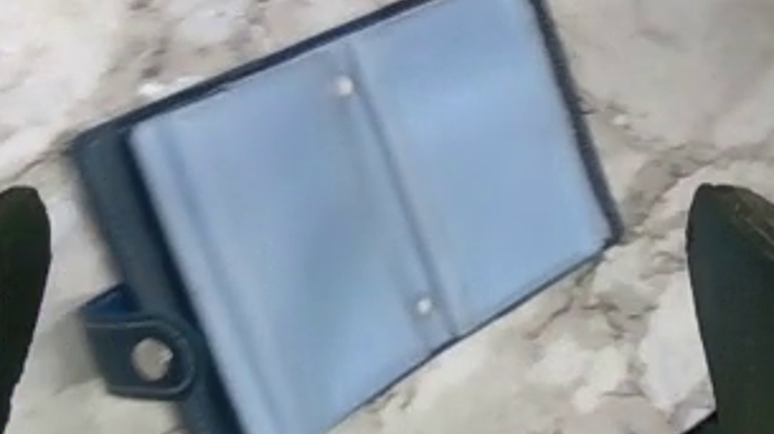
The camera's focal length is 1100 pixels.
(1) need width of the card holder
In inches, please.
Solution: 3.9 inches
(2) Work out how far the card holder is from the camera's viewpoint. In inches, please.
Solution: 12.4 inches
